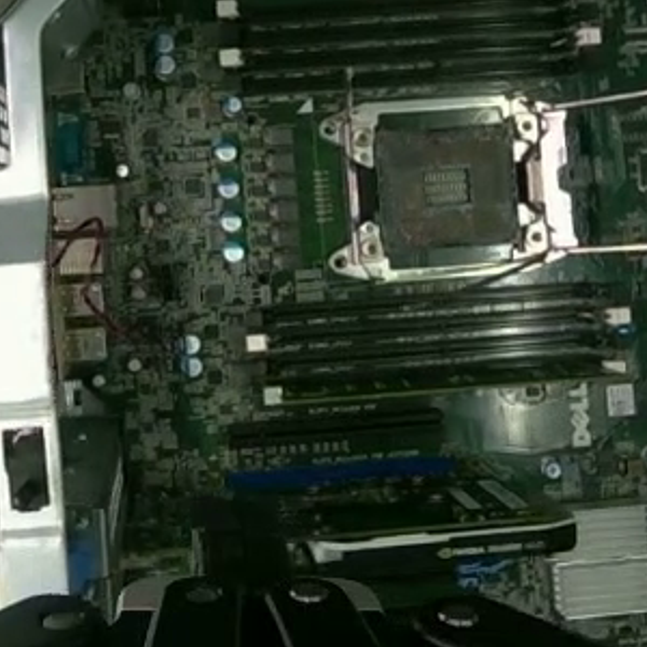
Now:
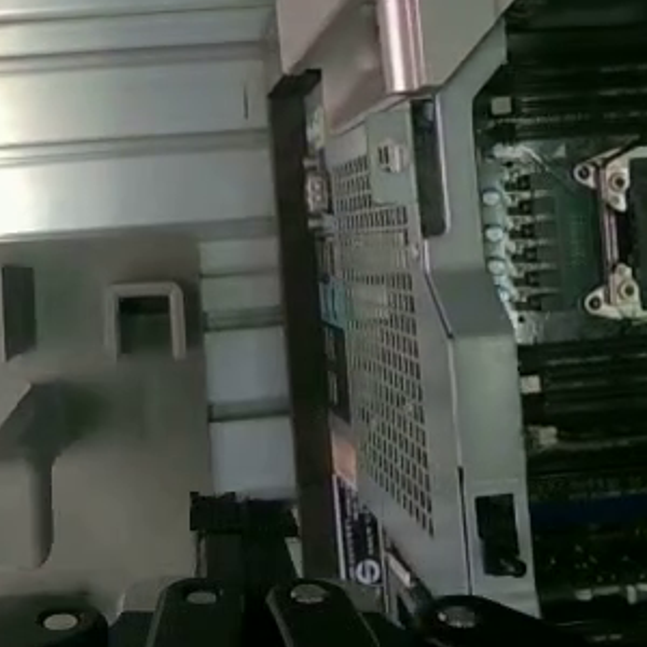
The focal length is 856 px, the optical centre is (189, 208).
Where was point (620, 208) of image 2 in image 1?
[366, 164]
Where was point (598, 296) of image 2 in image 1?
[344, 255]
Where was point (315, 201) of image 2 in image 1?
hidden
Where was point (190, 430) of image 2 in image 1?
out of view
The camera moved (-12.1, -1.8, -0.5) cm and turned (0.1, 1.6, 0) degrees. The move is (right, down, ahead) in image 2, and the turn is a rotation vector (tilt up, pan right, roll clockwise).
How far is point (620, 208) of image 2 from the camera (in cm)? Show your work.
Match in image 1: (366, 164)
Lens distortion: small
Corrected for the turn = (366, 164) rotated by (-0.1, -1.6, 0) degrees = (341, 166)
Shift in x = 341 - 620 = -279 px
Pixels from centre = 341 - 189 = 152 px
Depth = (focal length * move right - pixels from centre * move ahead) / shift = (856 * (-12.1) - 152 * (-0.5)) / (-279) = (-10357.6 - (-76)) / (-279) = -10281.6 / (-279) = 36.9 cm
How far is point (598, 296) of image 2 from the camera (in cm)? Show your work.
Match in image 1: (344, 255)
Lens distortion: small
Corrected for the turn = (344, 255) rotated by (-0.1, -1.6, 0) degrees = (319, 256)
Shift in x = 319 - 598 = -279 px
Pixels from centre = 319 - 189 = 130 px
Depth = (focal length * move right - pixels from centre * move ahead) / shift = (856 * (-12.1) - 130 * (-0.5)) / (-279) = (-10357.6 - (-65)) / (-279) = -10292.6 / (-279) = 36.9 cm
